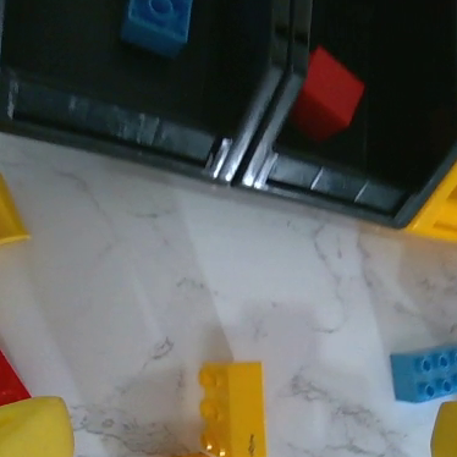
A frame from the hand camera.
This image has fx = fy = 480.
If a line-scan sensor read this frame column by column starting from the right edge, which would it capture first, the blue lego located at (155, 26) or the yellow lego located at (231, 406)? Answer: the yellow lego
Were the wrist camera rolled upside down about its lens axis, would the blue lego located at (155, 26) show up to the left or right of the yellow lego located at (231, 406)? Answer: right
